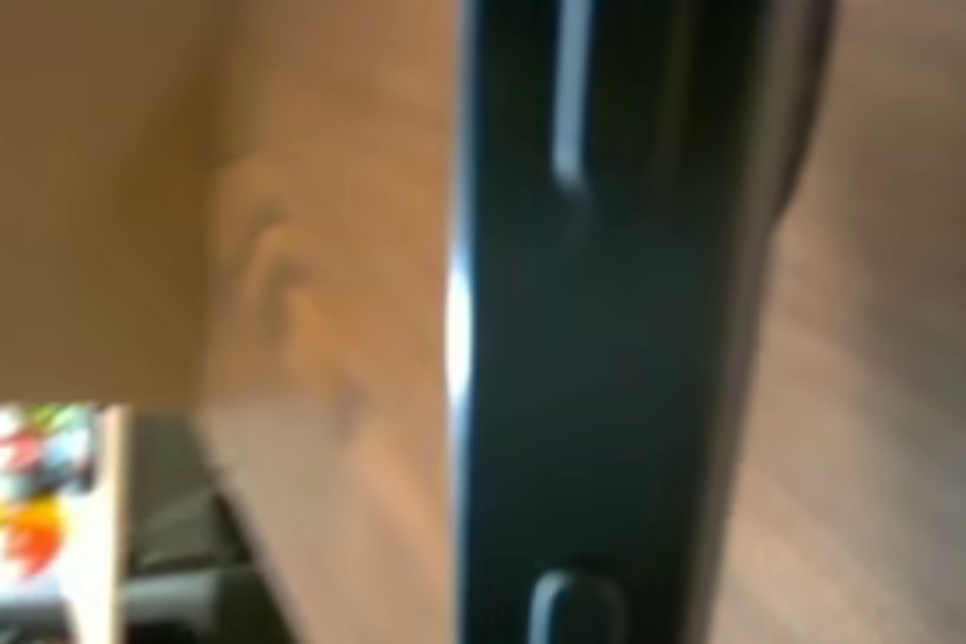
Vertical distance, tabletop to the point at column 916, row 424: 0.000 m.
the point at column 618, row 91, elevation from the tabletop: 0.165 m.
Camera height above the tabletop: 0.188 m.
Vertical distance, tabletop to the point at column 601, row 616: 0.163 m.
